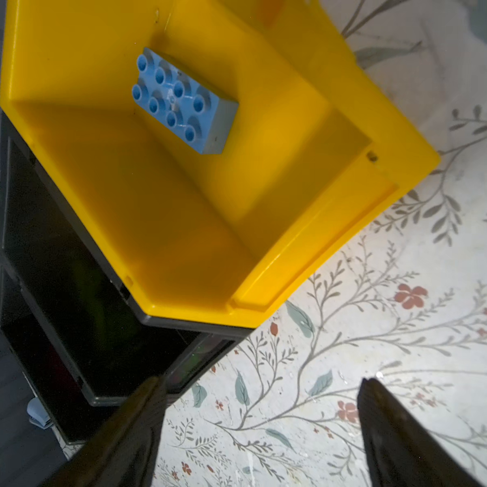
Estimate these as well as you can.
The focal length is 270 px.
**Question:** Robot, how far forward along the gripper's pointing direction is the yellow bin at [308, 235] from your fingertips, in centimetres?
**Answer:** 4.5 centimetres

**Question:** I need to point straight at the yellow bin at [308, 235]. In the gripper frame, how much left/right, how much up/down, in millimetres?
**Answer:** right: 18 millimetres and up: 36 millimetres

